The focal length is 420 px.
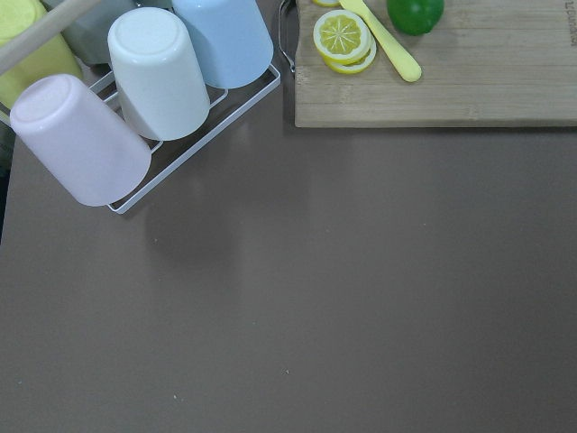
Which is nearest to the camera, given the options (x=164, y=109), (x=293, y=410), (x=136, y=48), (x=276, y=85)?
(x=136, y=48)

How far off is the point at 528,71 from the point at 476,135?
87 millimetres

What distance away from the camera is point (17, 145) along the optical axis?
0.452 m

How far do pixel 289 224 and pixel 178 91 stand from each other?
0.173 m

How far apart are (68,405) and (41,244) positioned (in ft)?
0.527

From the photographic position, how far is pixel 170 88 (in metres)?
0.319

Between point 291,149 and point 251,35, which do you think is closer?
point 251,35

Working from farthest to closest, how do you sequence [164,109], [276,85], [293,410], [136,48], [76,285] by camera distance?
1. [276,85]
2. [76,285]
3. [293,410]
4. [164,109]
5. [136,48]

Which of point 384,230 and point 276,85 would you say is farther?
point 276,85

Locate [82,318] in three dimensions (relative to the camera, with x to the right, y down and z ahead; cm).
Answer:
(-20.4, 9.9, 41.5)

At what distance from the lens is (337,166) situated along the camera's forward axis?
17.47 inches

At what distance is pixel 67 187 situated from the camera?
33.2 centimetres

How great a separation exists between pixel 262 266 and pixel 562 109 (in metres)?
0.352

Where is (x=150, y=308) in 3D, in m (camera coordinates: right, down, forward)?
(-0.138, 0.088, 0.416)

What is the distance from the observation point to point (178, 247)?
0.428 metres

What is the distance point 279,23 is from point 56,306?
38.3 centimetres

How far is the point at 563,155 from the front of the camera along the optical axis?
0.444 meters

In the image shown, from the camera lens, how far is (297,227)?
1.414ft

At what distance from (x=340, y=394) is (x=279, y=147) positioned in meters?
0.256

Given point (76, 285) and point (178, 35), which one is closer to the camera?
point (178, 35)

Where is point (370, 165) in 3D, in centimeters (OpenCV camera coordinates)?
(8.6, -5.7, 44.4)

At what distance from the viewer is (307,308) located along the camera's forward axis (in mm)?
414

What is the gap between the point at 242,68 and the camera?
0.357m
